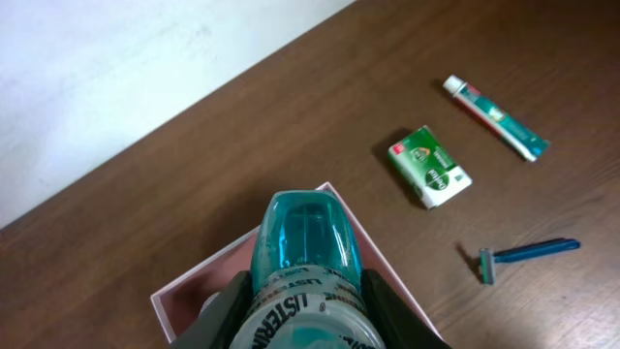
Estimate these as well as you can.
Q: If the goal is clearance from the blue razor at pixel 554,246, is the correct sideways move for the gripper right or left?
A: left
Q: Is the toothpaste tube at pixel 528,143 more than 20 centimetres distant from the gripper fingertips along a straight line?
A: yes
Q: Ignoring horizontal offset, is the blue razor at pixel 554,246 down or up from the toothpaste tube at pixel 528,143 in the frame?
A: down
